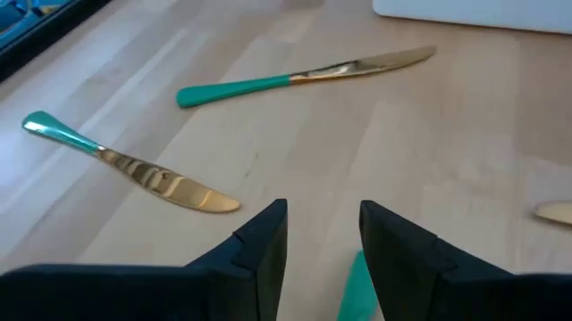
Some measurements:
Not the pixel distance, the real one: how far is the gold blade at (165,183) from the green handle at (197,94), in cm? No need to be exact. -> Roughly 9 cm.
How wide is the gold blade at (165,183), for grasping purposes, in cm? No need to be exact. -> Probably around 2 cm.
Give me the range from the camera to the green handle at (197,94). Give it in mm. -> I'd say 251 mm.
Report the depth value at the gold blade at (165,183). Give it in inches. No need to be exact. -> It's roughly 8 in from the lens.
